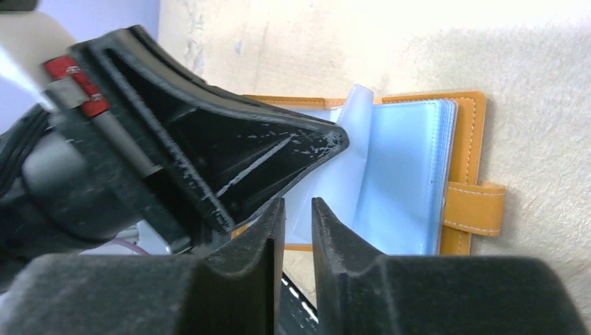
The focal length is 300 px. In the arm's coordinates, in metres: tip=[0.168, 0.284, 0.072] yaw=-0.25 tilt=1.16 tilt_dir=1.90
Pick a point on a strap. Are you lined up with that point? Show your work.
Strap: pixel (472, 202)
Spot straight below the gripper: (368, 196)
Gap right in the picture: about 0.059 m
Gap up in the picture: about 0.002 m
Picture right, in the arm's axes = (cos(yaw), sin(yaw)) = (cos(-0.25), sin(-0.25)) = (0.969, -0.247)
Picture up, in the arm's axes = (-sin(yaw), cos(yaw)) = (0.247, 0.969)
Move = gap right * picture right + gap up * picture up = 0.059 * (0.969, -0.247) + 0.002 * (0.247, 0.969) = (0.058, -0.013) m
Target = tip + move = (0.168, 0.284) + (0.058, -0.013) = (0.226, 0.271) m
Distance to move = sqrt(0.058^2 + (-0.013)^2) = 0.059 m
Lined up (within 0.02 m)? 0.059 >= 0.02, so no
